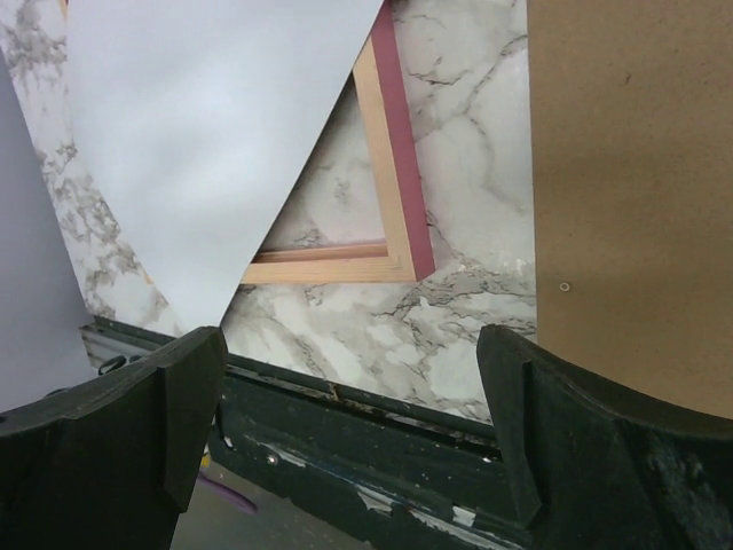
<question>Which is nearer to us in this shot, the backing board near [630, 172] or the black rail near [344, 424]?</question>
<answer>the backing board</answer>
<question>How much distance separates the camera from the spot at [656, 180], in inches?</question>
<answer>6.7 in</answer>
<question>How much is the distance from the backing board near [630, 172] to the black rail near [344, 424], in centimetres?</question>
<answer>26.7 cm</answer>
